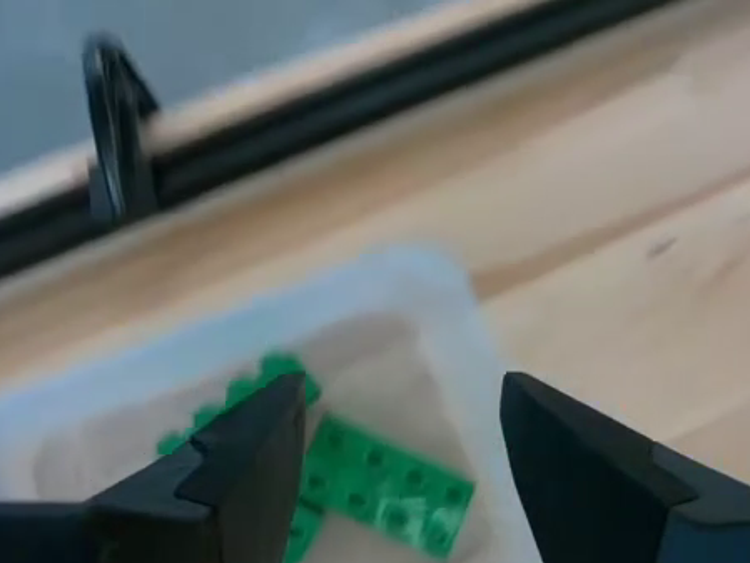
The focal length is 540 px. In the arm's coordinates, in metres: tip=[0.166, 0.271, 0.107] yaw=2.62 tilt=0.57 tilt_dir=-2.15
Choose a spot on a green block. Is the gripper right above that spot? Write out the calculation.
Green block: pixel (386, 486)
Where the gripper would land: (378, 414)
Offset right in the picture ≈ 0.001 m
Offset up in the picture ≈ -0.027 m
Picture right, in the arm's axes = (cos(yaw), sin(yaw)) = (cos(2.62), sin(2.62)) = (-0.867, 0.498)
Picture up, in the arm's axes = (-sin(yaw), cos(yaw)) = (-0.498, -0.867)
Move = offset right × picture right + offset up × picture up = 0.001 × (-0.867, 0.498) + (-0.027) × (-0.498, -0.867) = (0.013, 0.024) m
New position = tip + move = (0.166, 0.271) + (0.013, 0.024) = (0.179, 0.295) m
Length of the move = √(0.013² + 0.024²) = 0.027 m
Lined up (within 0.02 m)? 0.027 ≥ 0.02, so no
